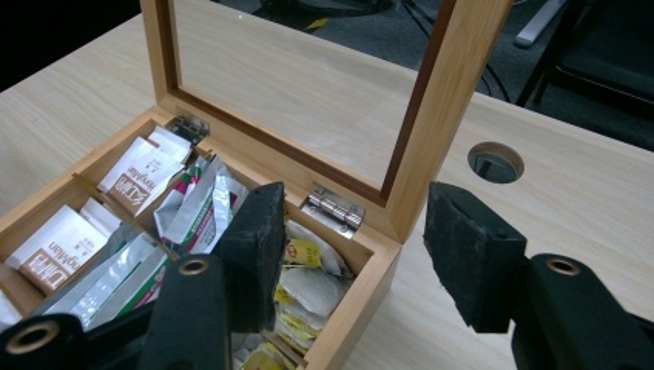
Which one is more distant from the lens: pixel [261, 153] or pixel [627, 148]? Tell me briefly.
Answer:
Of the pair pixel [261, 153] and pixel [627, 148], the one farther out is pixel [627, 148].
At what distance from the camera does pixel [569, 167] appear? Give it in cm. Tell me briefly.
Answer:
The depth of pixel [569, 167] is 30.3 cm.
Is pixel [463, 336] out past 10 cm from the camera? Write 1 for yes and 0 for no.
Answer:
1
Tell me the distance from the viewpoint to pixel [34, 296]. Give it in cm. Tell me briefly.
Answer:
The camera is separated from pixel [34, 296] by 20.6 cm.
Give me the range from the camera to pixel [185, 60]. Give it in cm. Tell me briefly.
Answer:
The range from the camera to pixel [185, 60] is 25.2 cm.
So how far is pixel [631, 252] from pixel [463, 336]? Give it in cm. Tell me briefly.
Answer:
Pixel [631, 252] and pixel [463, 336] are 15.2 cm apart.
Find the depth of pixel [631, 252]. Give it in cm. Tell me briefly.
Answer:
From where the picture was taken, pixel [631, 252] is about 25.6 cm away.
